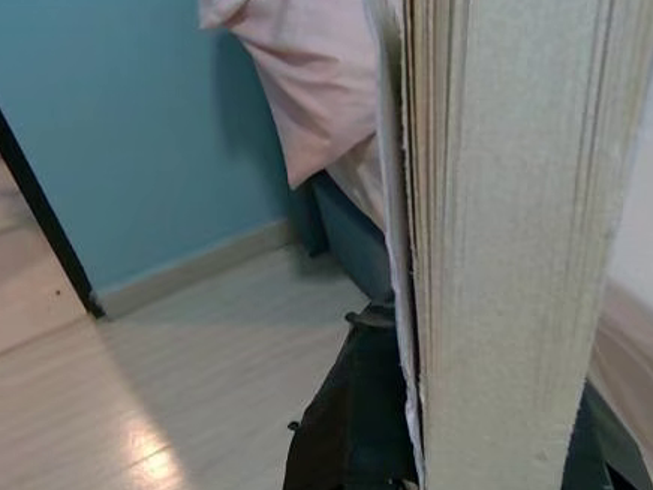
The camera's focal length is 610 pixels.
[INFO] far object the page block at column 517, row 228 vs point column 42, row 203: Point column 42, row 203
[INFO] lens-to-point column 471, row 396 distance: 59 millimetres
[INFO] the page block at column 517, row 228 to point column 32, row 159 dist: 1095 millimetres
